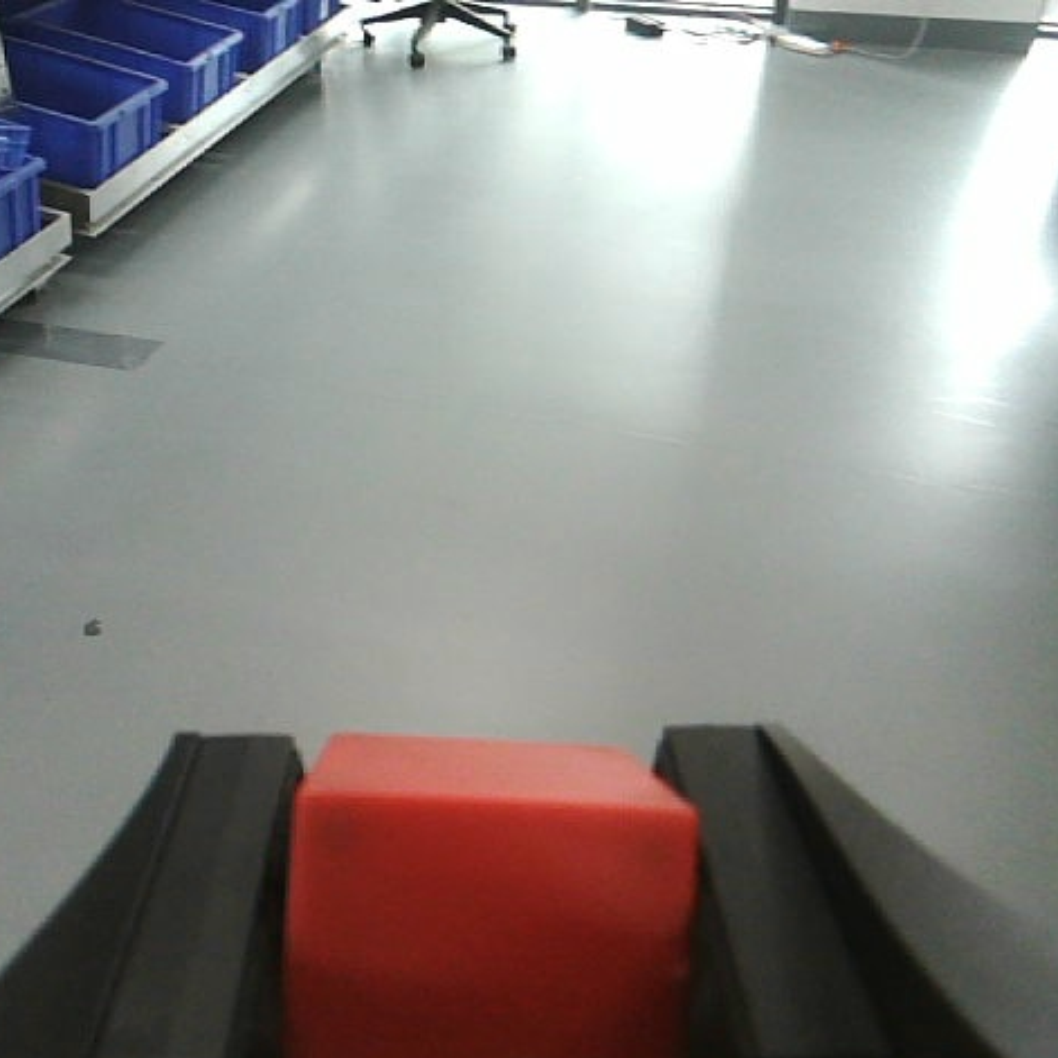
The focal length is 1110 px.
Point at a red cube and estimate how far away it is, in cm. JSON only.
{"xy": [490, 892], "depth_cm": 9.6}
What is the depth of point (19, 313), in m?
2.378
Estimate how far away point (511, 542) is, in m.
1.764
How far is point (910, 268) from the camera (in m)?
2.531
